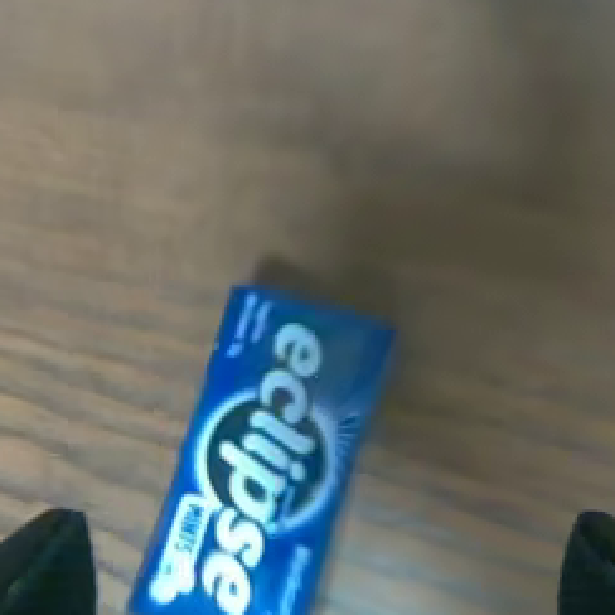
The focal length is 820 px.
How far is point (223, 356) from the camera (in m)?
0.186
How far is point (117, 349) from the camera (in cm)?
21.2
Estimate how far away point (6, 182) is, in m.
0.227
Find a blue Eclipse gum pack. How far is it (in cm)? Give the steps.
Pixel: (228, 580)
Opposite edges: (182, 447), (340, 500)
Apparent size = √((340 - 182)² + (500 - 447)²) = 167 px
True size ≈ 3.7 cm
Distance = focal length × true size / apparent size = 820 × 3.7 / 167 = 18.2 cm
